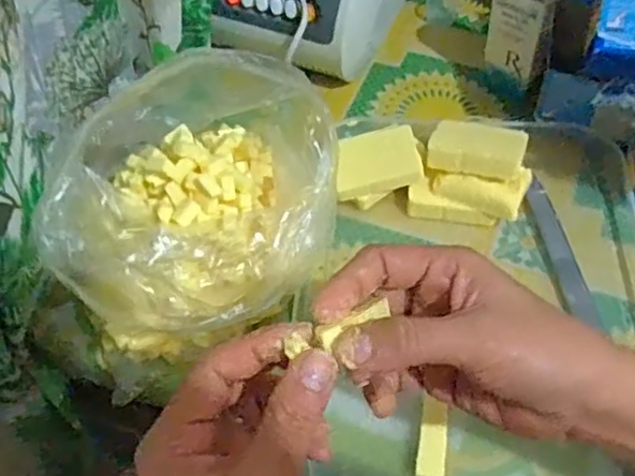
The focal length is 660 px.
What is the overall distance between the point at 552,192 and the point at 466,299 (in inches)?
9.85

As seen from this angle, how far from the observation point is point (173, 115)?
0.438 meters

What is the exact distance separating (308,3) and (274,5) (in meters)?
0.030

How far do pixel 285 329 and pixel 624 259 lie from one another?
0.295 metres

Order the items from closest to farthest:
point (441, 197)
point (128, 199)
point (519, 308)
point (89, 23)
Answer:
point (519, 308) → point (89, 23) → point (128, 199) → point (441, 197)

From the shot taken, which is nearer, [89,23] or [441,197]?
[89,23]

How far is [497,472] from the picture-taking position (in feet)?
1.276

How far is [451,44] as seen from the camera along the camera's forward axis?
0.609 metres

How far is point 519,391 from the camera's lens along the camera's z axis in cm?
26.8

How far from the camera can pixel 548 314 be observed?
0.280 meters

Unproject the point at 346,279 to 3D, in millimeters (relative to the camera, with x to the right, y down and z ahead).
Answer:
(14, 17, 286)

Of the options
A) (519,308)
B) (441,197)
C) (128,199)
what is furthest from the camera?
(441,197)

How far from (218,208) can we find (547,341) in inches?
8.58

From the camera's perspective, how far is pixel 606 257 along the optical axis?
463 mm

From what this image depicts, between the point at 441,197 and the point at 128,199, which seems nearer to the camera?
the point at 128,199

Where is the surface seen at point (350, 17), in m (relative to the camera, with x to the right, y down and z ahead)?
(0.028, -0.181, 0.533)

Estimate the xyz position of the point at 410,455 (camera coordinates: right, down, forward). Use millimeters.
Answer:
(55, 126, 389)

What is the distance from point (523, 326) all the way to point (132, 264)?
21.6 centimetres

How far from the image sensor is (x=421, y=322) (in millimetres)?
264

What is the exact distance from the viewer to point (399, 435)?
395 millimetres

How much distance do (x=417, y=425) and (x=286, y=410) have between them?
157mm

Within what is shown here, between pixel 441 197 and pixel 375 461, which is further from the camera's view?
pixel 441 197

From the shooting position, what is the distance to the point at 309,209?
0.380 m
